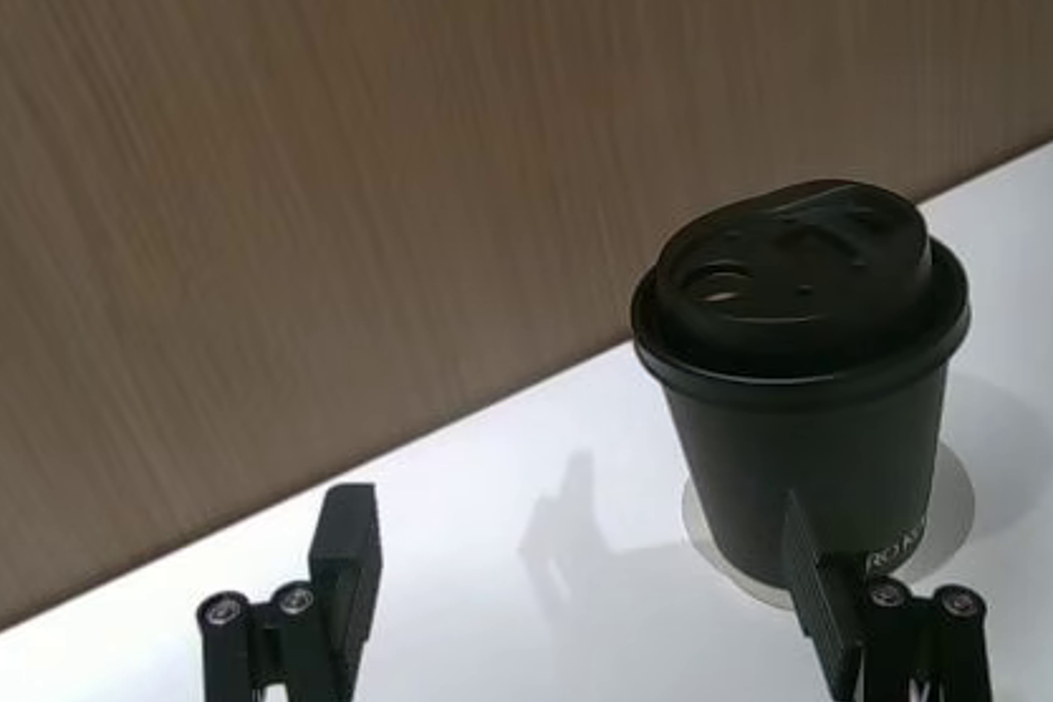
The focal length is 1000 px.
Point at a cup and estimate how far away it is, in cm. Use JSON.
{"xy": [809, 385], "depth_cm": 23.5}
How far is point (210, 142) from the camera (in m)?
0.334
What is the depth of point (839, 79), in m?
0.443
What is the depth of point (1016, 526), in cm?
30.3
